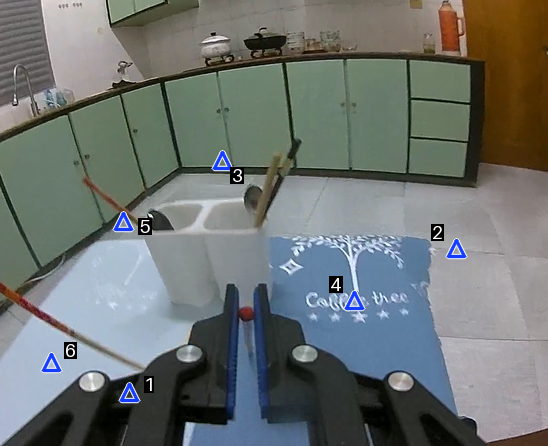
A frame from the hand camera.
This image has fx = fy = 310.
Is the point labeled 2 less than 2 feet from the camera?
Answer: Nope
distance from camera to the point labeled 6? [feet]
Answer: 1.0 feet
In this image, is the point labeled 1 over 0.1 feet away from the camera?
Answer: Yep
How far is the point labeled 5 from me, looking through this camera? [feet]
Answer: 5.8 feet
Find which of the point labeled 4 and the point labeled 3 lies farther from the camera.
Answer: The point labeled 3
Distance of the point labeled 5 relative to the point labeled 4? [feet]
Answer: 5.7 feet
